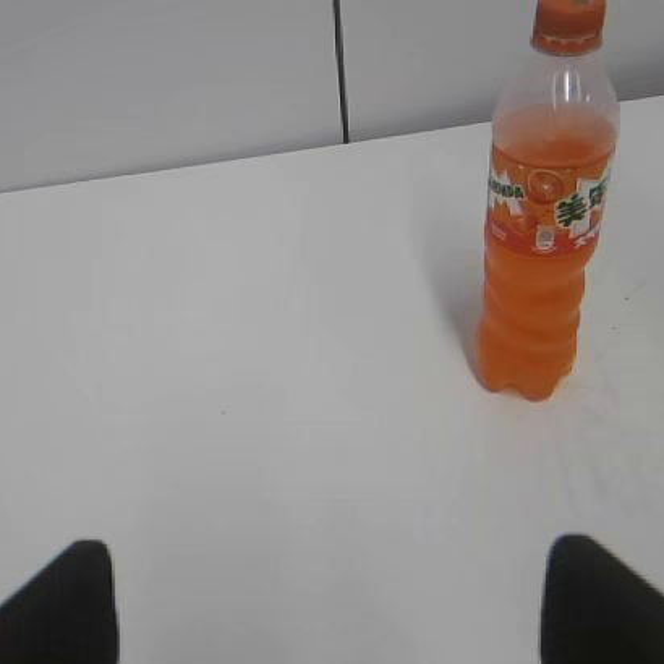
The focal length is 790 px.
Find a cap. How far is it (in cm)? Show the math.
Pixel: (569, 25)
Endpoints: (533, 28), (603, 28)
Span in the image = 603 - 533 = 70 px
True span: about 3.0 cm
Distance from the camera = focal length * true span / span in the image = 790 * 3.0 / 70 = 33.9 cm
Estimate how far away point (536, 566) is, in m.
0.426
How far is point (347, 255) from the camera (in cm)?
63.1
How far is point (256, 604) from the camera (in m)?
0.426
